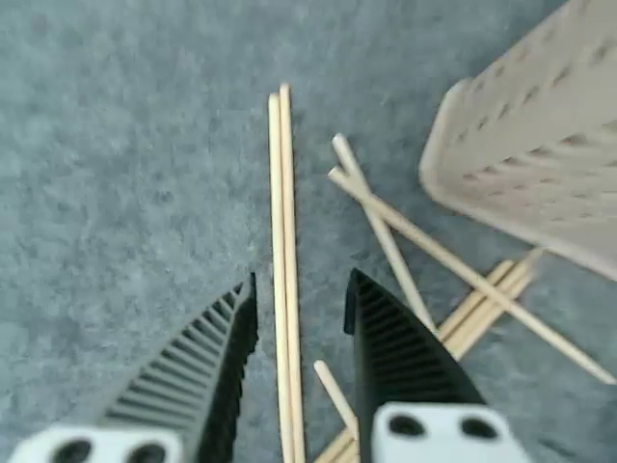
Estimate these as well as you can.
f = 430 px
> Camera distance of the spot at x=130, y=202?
About 21.8 cm.
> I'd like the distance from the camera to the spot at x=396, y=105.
24.2 cm.
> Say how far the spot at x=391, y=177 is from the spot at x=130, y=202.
Estimated: 13.7 cm.
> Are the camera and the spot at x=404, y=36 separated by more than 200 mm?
Yes
